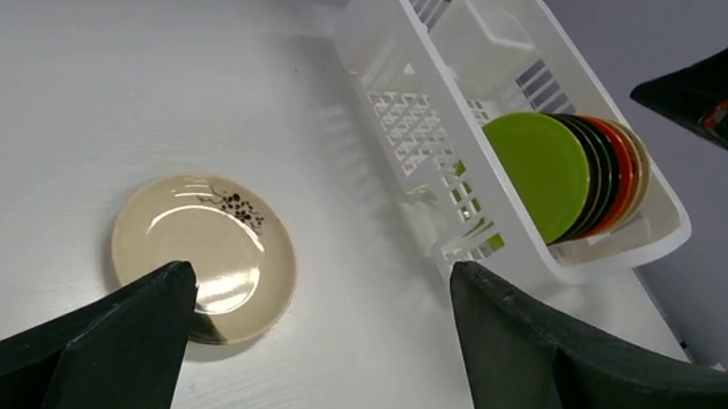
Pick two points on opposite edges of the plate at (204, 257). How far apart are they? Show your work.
Physical size ~ 15.2 cm
Opposite edges: (132, 196), (283, 315)
Size in the image = sqrt((283 - 132)**2 + (315 - 196)**2) = 192 px
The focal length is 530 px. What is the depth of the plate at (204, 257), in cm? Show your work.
Distance from the camera = focal length * physical size / size in the image = 530 * 15.2 / 192 = 42.0 cm
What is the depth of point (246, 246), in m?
0.460
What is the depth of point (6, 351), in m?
0.083
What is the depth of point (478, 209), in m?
0.481
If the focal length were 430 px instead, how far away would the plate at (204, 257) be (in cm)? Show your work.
Distance from the camera = focal length * physical size / size in the image = 430 * 15.2 / 192 = 34.0 cm
